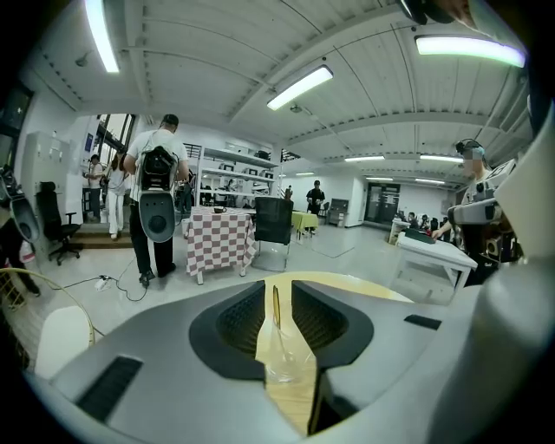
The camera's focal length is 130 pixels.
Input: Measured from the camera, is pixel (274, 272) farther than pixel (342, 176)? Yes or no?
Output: no
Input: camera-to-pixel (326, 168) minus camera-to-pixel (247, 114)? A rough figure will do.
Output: 3.4 m
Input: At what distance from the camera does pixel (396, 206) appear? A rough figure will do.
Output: 5.3 m
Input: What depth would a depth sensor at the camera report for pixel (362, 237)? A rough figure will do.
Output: 4.2 m
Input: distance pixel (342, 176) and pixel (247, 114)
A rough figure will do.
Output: 4.9 m
